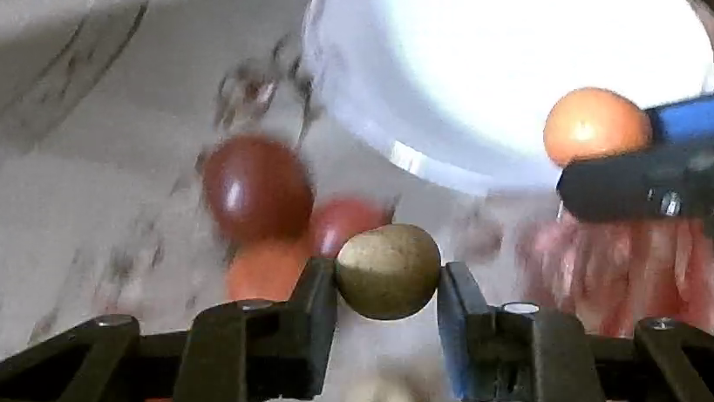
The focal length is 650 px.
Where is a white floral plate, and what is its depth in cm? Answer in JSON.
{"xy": [447, 32], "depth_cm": 29.5}
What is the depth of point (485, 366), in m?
0.105
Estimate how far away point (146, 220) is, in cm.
23.0
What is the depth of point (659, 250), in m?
0.226
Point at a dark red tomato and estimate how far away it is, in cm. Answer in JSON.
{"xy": [258, 194], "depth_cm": 20.4}
